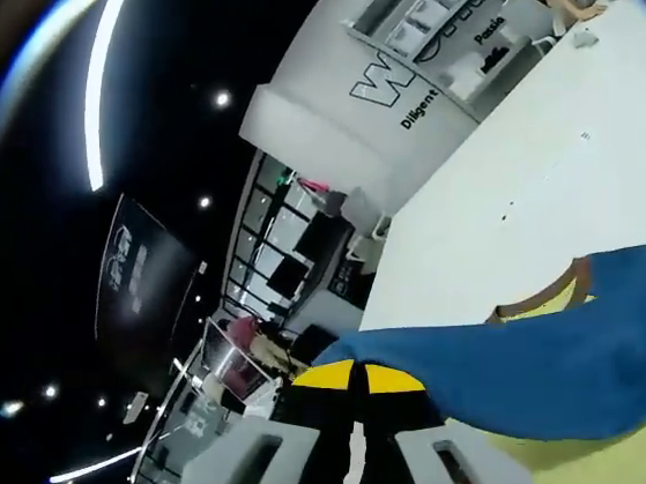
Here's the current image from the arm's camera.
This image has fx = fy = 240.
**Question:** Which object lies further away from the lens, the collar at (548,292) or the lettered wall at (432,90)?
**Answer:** the lettered wall

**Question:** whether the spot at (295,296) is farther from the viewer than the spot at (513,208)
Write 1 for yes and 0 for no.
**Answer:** 1

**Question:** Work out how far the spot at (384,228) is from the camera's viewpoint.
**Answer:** approximately 210 cm

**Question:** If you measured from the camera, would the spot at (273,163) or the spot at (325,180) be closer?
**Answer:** the spot at (325,180)

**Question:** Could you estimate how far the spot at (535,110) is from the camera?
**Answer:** approximately 36 cm

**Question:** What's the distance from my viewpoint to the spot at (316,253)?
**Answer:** approximately 346 cm

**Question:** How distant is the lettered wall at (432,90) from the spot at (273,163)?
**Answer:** approximately 243 cm

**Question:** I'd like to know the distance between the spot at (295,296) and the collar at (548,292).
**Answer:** approximately 277 cm

